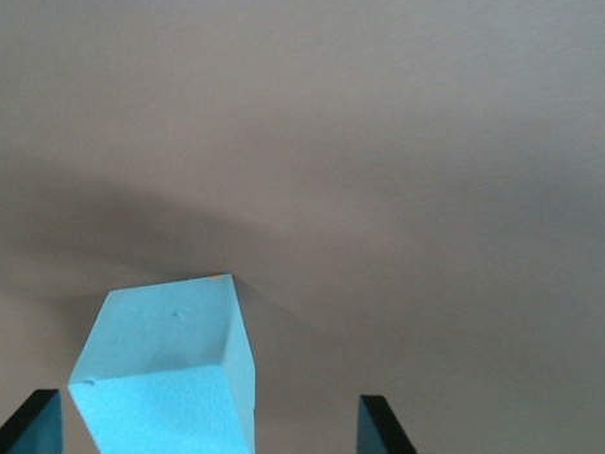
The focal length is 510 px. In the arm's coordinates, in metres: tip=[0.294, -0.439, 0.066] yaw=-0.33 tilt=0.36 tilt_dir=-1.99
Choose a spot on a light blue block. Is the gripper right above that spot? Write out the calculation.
Light blue block: pixel (161, 385)
Where the gripper would land: (213, 391)
Error right in the image ≈ -0.018 m
Error up in the image ≈ 0.002 m
Image right, in the arm's axes = (cos(yaw), sin(yaw)) = (cos(-0.33), sin(-0.33)) = (0.946, -0.324)
Image up, in the arm's axes = (-sin(yaw), cos(yaw)) = (0.324, 0.946)
Move = error right · image right + error up · image up = -0.018 · (0.946, -0.324) + 0.002 · (0.324, 0.946) = (-0.016, 0.008) m
New position = tip + move = (0.294, -0.439) + (-0.016, 0.008) = (0.278, -0.431) m
Distance to move = √((-0.016)² + 0.008²) = 0.018 m
Lined up (within 0.02 m)? 0.018 < 0.02, so yes
